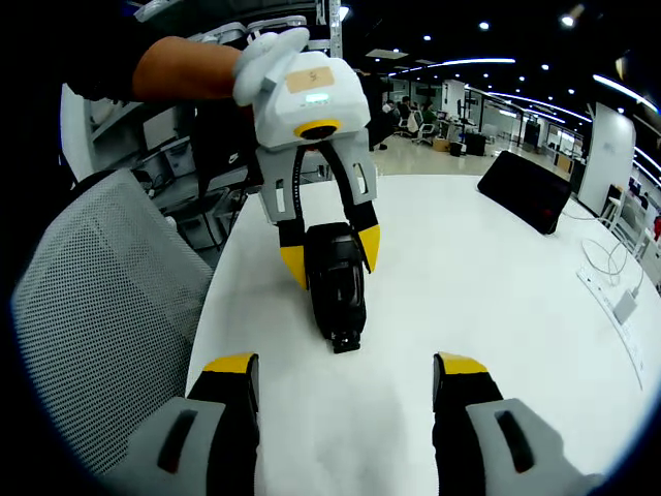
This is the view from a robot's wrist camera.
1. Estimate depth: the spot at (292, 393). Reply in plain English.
It's roughly 15.1 centimeters from the lens.
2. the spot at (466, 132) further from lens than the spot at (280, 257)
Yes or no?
Yes.
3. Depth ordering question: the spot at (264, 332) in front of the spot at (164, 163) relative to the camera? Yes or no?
Yes.
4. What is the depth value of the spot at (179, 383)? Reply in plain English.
Depth: 15.8 centimeters.
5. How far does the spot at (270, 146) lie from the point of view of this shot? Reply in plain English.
12.7 centimeters.
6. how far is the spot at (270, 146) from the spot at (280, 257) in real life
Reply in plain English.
About 18.7 centimeters apart.
